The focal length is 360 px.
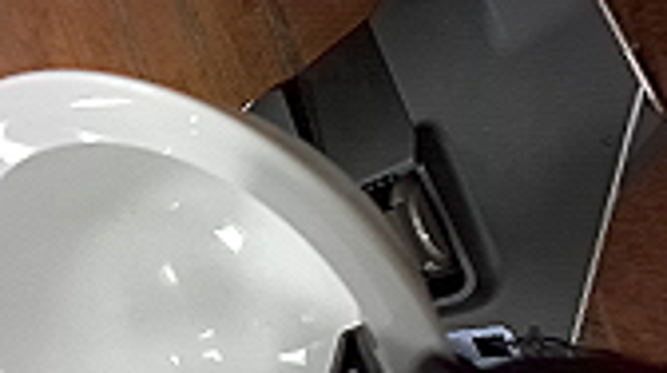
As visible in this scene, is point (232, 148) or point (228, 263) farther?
point (228, 263)

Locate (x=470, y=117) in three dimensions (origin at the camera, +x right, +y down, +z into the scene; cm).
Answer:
(16.6, -8.4, 43.3)

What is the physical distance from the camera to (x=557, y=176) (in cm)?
38.8

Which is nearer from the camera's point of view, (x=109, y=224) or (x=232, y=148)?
(x=232, y=148)

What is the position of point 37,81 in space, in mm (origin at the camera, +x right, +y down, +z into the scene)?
(-96, -34, 117)

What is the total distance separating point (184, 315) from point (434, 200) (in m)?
0.33

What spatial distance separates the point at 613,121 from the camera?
1.164 ft

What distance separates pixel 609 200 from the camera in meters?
0.36

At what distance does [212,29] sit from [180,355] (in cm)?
102.7

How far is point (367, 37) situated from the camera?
54.5cm

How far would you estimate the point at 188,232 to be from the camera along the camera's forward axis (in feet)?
0.52

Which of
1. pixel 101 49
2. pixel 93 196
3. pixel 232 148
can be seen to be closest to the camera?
pixel 232 148

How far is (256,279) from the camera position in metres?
0.16

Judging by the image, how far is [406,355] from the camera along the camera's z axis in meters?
0.11

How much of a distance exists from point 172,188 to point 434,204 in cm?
33.6

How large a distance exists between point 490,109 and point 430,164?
3.68 inches

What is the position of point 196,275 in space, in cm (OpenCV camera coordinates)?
(-6.2, 4.1, 16.2)

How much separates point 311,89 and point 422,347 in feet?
1.85

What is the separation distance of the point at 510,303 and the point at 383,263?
384mm

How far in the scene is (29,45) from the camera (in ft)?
5.18

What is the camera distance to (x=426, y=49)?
0.45m

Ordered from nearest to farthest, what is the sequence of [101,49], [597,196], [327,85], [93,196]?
1. [93,196]
2. [597,196]
3. [327,85]
4. [101,49]

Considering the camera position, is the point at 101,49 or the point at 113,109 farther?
the point at 101,49
